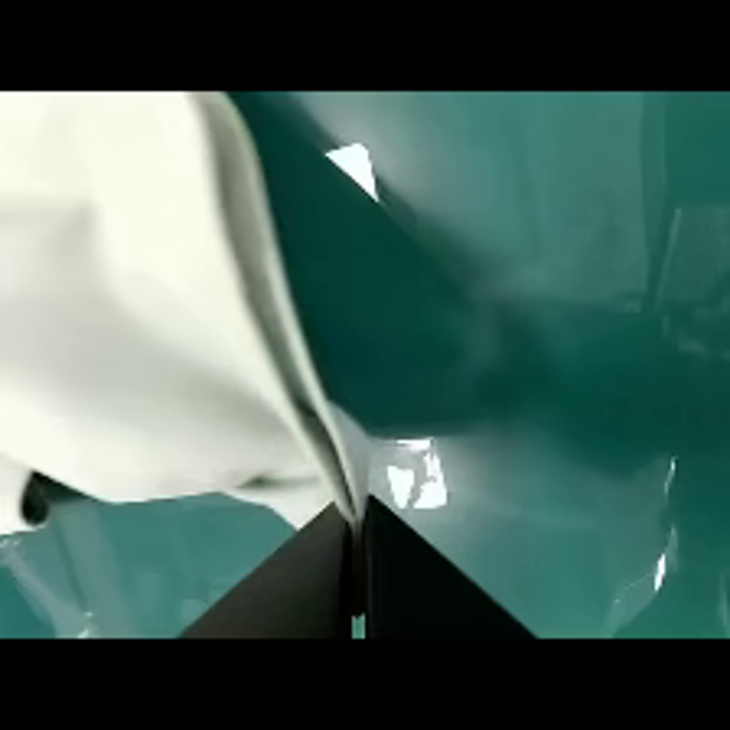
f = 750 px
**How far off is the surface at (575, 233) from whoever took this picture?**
7.3 in

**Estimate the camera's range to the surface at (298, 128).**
7.8 in

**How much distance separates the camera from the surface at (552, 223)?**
7.3 in

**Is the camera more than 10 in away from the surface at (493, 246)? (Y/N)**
N

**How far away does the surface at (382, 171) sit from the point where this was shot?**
7.7 in

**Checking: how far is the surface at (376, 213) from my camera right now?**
7.8 in

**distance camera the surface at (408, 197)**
7.7 in

